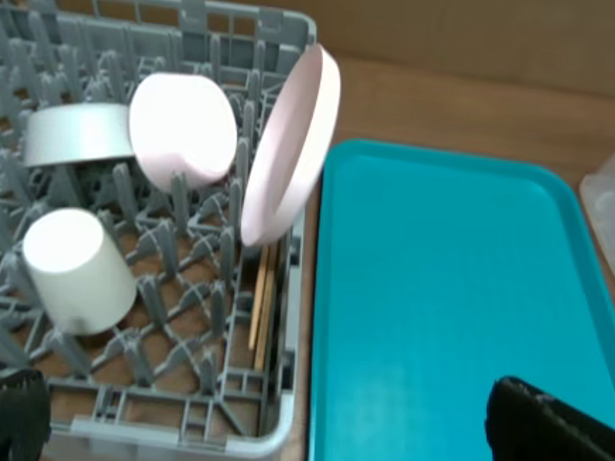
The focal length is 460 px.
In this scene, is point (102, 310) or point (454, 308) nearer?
point (102, 310)

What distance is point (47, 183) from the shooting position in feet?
1.483

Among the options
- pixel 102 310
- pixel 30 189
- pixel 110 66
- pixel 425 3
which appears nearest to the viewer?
pixel 102 310

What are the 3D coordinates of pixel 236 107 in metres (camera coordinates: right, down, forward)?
(-0.088, -0.150, 0.557)

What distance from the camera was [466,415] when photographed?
0.412 metres

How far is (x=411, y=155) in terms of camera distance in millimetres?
572

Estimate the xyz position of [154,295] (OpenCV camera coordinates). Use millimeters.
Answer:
(-119, 50, 347)

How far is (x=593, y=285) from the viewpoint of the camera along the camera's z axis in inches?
19.88

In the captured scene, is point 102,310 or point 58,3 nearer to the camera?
point 102,310

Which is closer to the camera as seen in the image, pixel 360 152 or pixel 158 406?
pixel 158 406

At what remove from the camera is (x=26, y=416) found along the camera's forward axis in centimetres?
8.2

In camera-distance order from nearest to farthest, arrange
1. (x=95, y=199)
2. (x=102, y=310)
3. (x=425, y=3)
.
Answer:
1. (x=102, y=310)
2. (x=95, y=199)
3. (x=425, y=3)

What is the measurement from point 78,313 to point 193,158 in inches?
6.34

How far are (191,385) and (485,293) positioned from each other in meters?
0.309

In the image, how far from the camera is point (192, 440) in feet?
0.889

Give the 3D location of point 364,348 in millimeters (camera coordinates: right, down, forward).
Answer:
(52, 110, 431)

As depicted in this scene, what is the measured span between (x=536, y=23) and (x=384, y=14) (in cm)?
20.1

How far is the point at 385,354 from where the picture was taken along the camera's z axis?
43.2 centimetres

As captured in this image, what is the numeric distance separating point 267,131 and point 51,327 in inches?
11.01

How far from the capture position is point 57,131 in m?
0.367

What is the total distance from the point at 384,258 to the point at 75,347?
1.009 feet

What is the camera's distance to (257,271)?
0.450 m

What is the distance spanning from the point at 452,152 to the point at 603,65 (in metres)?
0.299
